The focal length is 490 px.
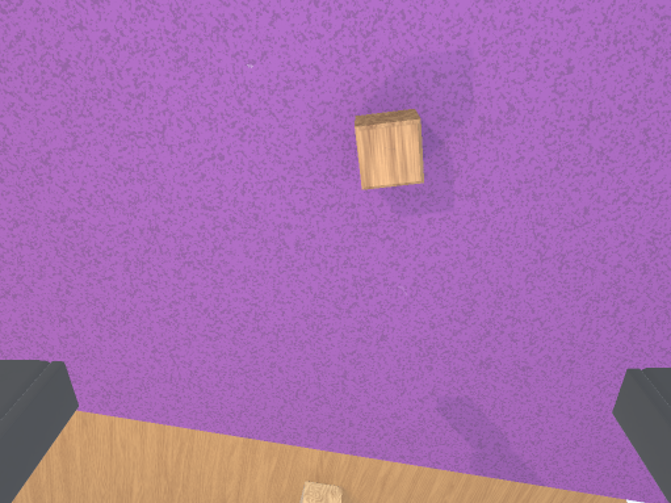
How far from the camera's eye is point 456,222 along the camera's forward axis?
22.3cm

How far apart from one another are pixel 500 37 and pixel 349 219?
3.71 inches

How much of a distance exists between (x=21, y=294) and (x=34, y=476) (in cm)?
174.3

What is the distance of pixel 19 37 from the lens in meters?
0.198

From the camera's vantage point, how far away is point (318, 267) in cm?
23.6

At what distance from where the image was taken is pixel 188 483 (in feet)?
5.246

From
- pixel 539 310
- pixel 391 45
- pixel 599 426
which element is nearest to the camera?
pixel 391 45

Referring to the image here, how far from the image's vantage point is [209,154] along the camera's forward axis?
0.703 ft

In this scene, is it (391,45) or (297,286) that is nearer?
(391,45)

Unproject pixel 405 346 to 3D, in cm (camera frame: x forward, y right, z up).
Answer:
(25.3, 3.6, -4.9)

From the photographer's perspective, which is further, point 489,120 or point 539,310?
point 539,310

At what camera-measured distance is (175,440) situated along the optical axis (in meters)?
1.515

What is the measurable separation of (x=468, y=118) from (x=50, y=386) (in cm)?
17.6

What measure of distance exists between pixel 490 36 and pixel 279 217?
11.3cm

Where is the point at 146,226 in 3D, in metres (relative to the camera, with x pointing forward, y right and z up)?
(0.230, -0.087, 0.011)

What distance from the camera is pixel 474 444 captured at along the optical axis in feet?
0.924

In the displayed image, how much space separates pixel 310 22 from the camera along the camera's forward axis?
19.1 cm

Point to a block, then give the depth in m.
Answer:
[389,149], 0.185 m
